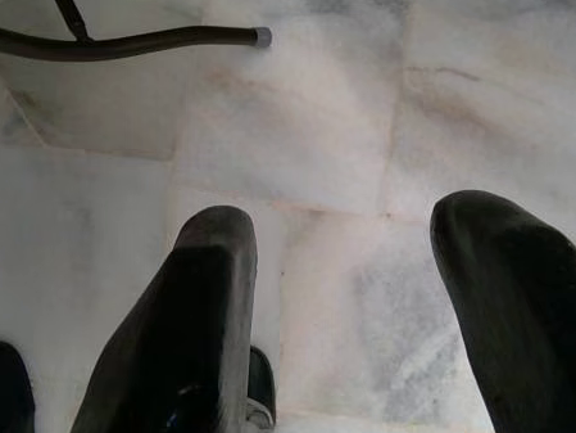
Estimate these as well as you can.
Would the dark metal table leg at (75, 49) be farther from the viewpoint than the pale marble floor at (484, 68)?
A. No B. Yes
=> A. No
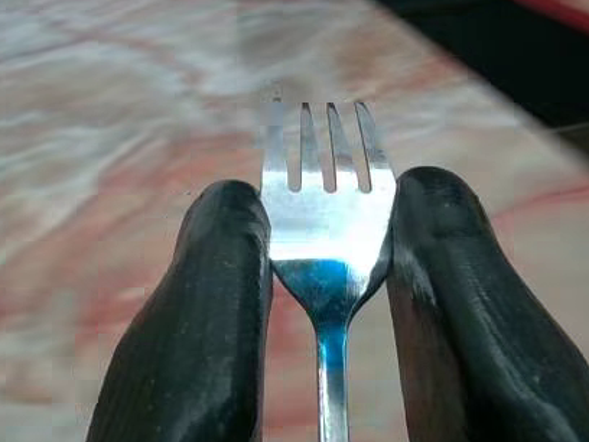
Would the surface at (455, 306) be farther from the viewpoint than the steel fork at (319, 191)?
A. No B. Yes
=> A. No
